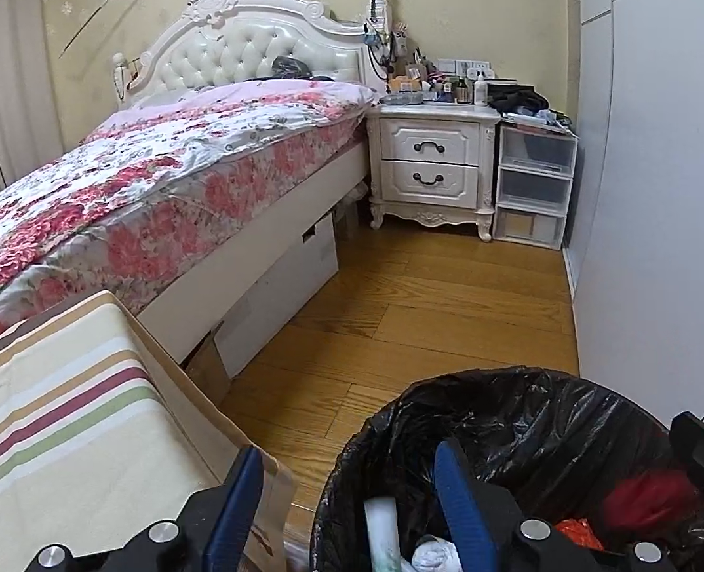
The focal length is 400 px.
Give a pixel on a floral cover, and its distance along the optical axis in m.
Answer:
(146, 189), 0.678 m

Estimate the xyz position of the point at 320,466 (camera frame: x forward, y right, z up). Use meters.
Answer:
(0.846, -0.071, -0.406)

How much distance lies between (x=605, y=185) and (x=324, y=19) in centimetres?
153.4

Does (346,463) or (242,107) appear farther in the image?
(242,107)

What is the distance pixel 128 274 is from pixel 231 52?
183.5cm

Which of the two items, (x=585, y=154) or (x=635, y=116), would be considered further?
(x=585, y=154)

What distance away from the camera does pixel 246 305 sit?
1.084 metres

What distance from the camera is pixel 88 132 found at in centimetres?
256.3

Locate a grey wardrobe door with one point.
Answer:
(703, 175)

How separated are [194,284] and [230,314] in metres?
0.222

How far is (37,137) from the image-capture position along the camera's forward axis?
2161mm

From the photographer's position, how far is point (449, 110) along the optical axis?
1491 mm

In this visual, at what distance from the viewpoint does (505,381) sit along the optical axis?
282 millimetres

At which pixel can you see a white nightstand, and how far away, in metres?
(431, 166), 1.585 metres

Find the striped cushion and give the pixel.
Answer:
[15, 451]

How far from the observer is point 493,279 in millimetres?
1439

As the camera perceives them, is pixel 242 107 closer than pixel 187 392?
No

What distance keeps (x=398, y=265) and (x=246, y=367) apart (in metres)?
0.716

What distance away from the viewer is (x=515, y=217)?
162.8 centimetres

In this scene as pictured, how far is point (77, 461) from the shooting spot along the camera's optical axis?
0.154 m

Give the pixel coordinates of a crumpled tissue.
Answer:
[434,559]

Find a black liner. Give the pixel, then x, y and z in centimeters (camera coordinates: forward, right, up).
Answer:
(526,411), at (27.5, 13.4, -9.2)

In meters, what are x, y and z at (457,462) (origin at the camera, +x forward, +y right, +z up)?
(0.096, 0.028, -0.046)
